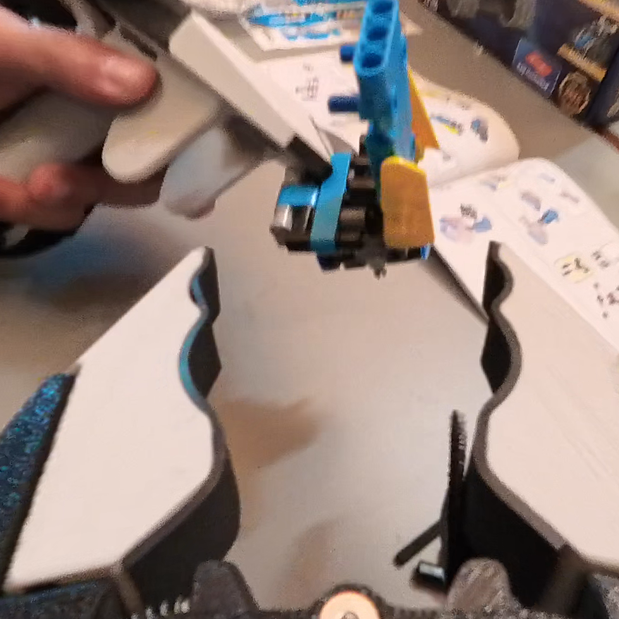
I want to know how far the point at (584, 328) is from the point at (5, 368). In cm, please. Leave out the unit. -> 22.9
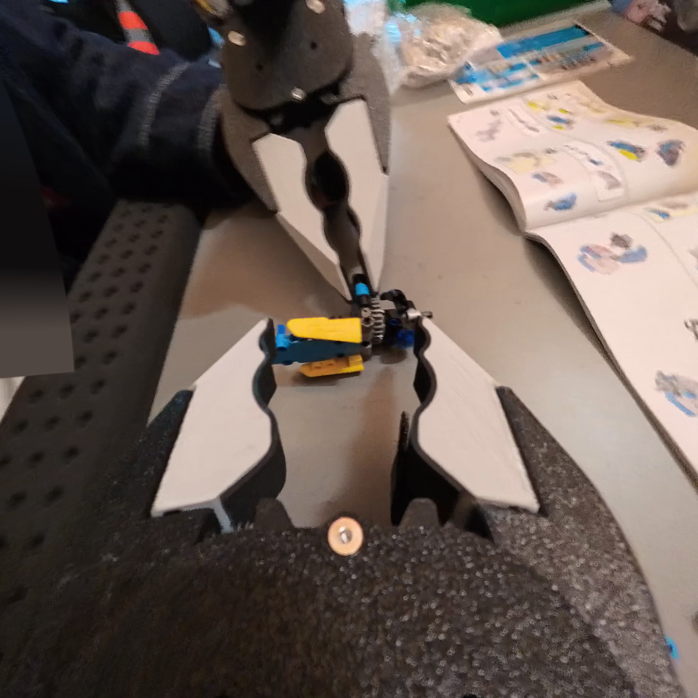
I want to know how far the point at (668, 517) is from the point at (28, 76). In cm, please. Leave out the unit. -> 53.4
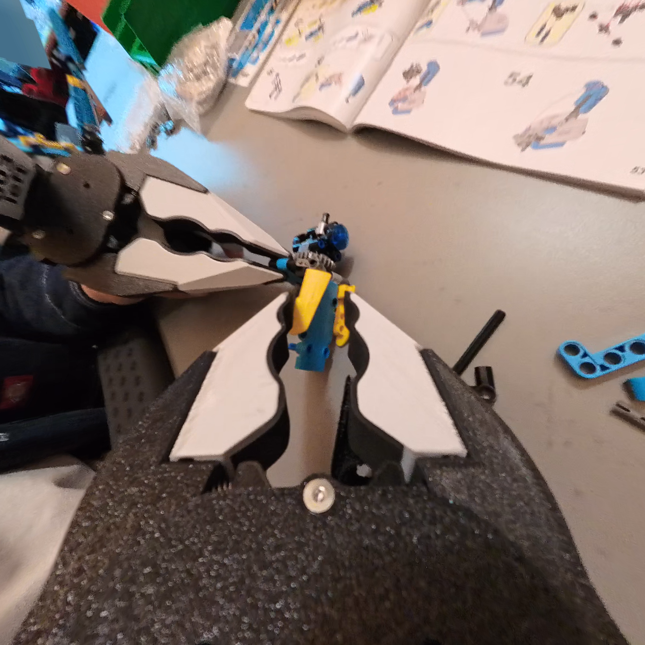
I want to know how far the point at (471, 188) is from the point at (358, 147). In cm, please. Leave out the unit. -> 9.8
